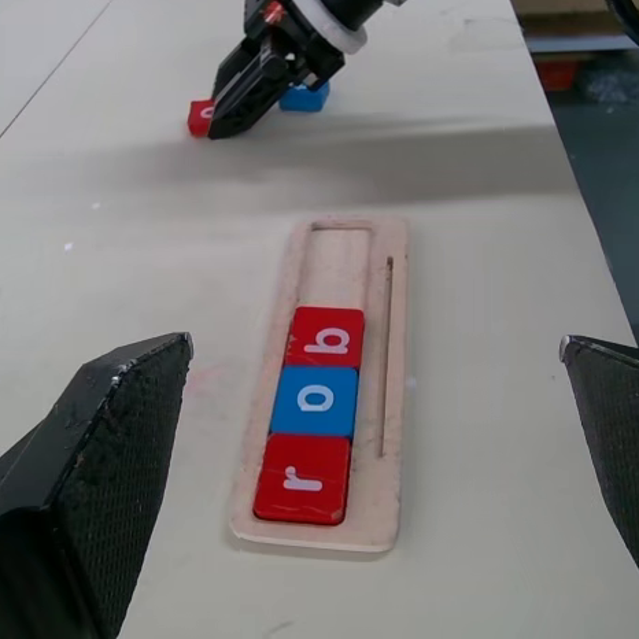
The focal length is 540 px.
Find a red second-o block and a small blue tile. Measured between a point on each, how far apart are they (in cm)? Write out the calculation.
Red second-o block: at (325, 336), depth ≈ 22.8 cm
Small blue tile: at (317, 398), depth ≈ 20.9 cm
Difference across the image ≈ 2.3 cm
Depth difference = 22.8 - 20.9 = 1.9 cm
Straight-line distance = sqrt(difference across the image^2 + depth difference^2) = sqrt(2.3^2 + 1.9^2) = 3.0 cm
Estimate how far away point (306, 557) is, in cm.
17.5
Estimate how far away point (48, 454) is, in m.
0.062
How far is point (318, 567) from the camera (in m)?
0.173
